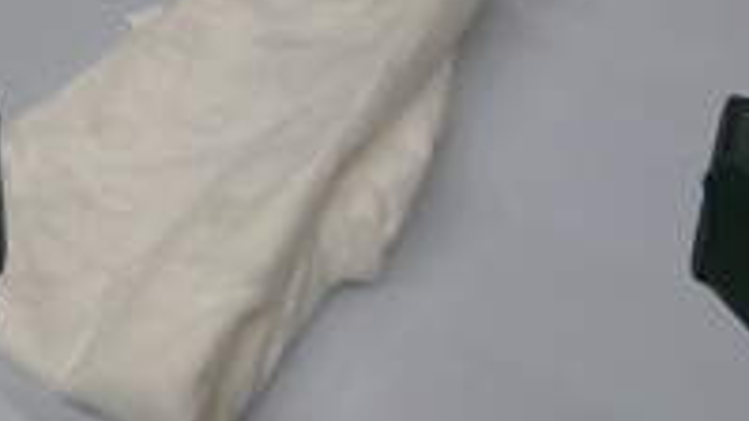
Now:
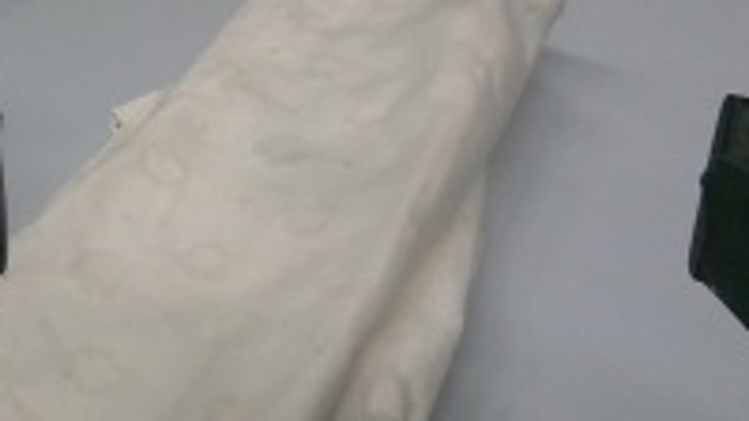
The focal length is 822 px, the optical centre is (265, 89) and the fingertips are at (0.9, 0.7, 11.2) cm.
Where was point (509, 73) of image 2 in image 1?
out of view
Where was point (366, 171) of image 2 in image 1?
[349, 47]
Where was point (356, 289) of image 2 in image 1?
[340, 118]
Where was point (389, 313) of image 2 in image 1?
[368, 145]
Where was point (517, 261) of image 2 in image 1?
[479, 133]
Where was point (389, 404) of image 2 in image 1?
[368, 209]
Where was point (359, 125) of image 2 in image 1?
[344, 19]
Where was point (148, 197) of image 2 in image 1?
[157, 78]
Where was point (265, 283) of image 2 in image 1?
[261, 131]
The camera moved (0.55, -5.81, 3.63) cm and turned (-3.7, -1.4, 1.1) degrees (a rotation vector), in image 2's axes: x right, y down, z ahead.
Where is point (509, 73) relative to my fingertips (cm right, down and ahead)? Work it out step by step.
Match in image 1: out of view, so can't triangulate
Estimated depth ≈ 26.4 cm
Right of the camera = (x - centre x) · depth / focal length = (509 - 265) · 26.4 / 822 = 7.8 cm
Down from the camera = (y - centre y) · depth / focal length = (73 - 89) · 26.4 / 822 = -0.5 cm
Offset = (right, down, depth) - fingertips = (7.8, -0.5, 26.4) - (0.9, 0.7, 11.2) = (6.9, -1.2, 15.2) cm
Between the fingers? no
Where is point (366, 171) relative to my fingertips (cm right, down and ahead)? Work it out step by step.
Match in image 1: (349, 47)
Lens distortion: small
With the camera's turn undone = (349, 47) rotated by (3.7, 1.4, -1.1) degrees = (369, -8)
Disparity in y = -8 - 171 = -179 px
Pixels from centre = -8 - 89 = -97 px
Depth = (focal length · move down - pixels from centre · move ahead) / disparity = (822 · (-5.81) - (-97) · 3.63) / (-179) = (-4775.82 - (-352.11)) / (-179) = -4423.71 / (-179) = 24.7 cm
Right of the camera = (x - centre x) · depth / focal length = (366 - 265) · 24.7 / 822 = 3.0 cm
Down from the camera = (y - centre y) · depth / focal length = (171 - 89) · 24.7 / 822 = 2.5 cm
Offset = (right, down, depth) - fingertips = (3.0, 2.5, 24.7) - (0.9, 0.7, 11.2) = (2.1, 1.8, 13.5) cm
Between the fingers? no
